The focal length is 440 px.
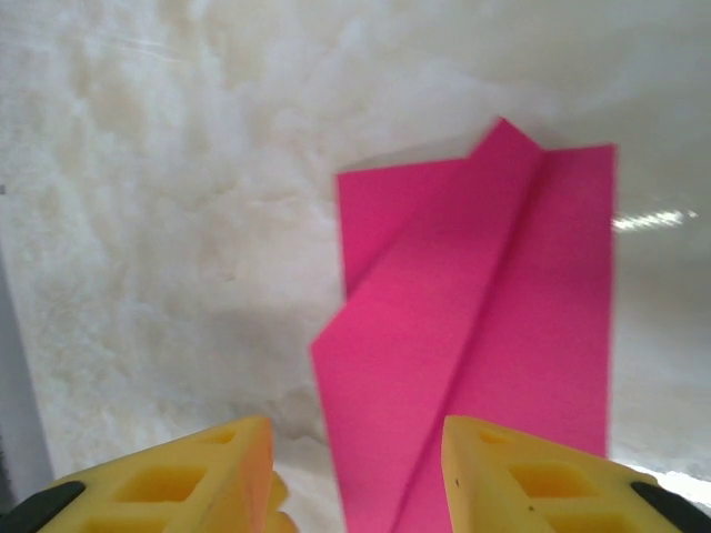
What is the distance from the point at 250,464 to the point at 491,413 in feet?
0.306

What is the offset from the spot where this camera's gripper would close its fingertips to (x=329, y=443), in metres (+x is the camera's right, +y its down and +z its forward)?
(-0.013, 0.043, 0.104)

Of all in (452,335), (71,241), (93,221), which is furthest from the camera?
(71,241)

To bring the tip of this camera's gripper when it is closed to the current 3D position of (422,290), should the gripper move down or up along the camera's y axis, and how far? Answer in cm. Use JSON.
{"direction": "up", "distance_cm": 2.9}

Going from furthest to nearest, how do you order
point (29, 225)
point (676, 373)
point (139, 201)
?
point (29, 225), point (139, 201), point (676, 373)

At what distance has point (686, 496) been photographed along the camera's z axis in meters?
0.113

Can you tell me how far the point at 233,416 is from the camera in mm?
246

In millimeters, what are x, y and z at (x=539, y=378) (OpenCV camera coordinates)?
(56, 32, 132)

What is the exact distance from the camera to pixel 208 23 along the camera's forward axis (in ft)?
0.662

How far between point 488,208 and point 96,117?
280mm

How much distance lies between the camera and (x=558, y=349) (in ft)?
0.417

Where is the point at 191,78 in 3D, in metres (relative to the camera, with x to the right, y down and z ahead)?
(-0.082, -0.097, 0.217)

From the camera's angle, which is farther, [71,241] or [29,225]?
[29,225]

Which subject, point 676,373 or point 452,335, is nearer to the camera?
point 676,373

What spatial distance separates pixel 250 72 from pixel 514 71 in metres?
0.117

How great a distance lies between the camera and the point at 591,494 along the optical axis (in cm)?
6.2

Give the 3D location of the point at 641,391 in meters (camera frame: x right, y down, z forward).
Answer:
(0.076, 0.032, 0.115)

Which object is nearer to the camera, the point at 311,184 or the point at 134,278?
the point at 311,184

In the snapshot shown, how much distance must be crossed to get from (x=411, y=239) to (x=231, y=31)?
0.128 m

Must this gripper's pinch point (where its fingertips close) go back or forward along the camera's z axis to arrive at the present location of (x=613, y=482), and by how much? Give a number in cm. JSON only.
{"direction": "back", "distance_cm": 3.0}

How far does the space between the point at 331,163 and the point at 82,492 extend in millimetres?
133

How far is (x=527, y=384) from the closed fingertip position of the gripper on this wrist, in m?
0.067

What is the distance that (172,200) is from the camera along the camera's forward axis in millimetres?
247

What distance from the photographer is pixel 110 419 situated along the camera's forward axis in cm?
37.5

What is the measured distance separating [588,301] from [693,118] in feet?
0.164

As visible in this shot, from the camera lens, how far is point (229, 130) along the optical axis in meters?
0.204

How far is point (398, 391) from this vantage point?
166 mm
